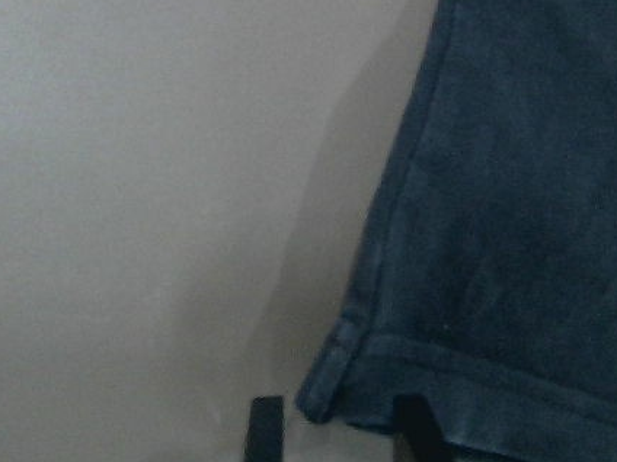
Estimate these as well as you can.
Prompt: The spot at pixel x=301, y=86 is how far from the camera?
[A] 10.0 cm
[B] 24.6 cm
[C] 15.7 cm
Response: C

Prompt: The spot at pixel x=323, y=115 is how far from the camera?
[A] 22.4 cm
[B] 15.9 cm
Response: B

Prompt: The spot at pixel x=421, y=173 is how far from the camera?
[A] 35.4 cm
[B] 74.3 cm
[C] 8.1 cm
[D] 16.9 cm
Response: D

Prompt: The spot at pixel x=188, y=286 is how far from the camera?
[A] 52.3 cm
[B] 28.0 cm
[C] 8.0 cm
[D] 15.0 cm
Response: D

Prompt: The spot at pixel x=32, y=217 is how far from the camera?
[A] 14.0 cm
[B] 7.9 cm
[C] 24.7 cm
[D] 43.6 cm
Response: A

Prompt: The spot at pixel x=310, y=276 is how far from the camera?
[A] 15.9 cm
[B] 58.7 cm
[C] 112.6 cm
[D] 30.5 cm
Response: A

